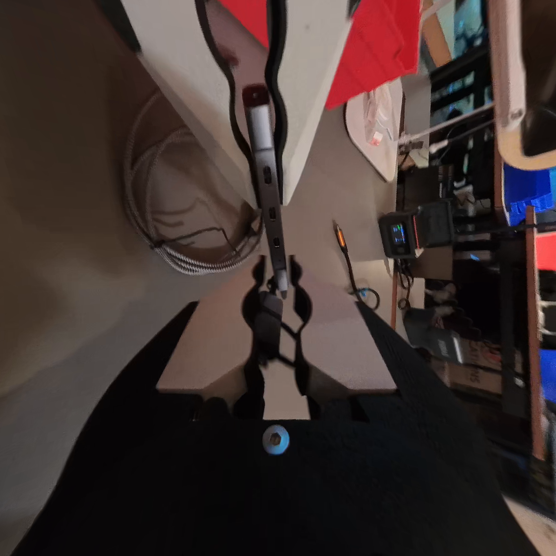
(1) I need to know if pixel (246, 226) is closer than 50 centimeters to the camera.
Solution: Yes
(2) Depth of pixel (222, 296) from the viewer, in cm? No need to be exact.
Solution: About 10 centimeters
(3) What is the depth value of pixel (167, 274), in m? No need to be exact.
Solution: About 0.17 meters
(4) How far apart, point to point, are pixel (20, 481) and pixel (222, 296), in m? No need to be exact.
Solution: About 0.15 meters
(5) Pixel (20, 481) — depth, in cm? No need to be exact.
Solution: About 12 centimeters
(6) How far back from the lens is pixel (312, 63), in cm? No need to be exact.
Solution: About 7 centimeters
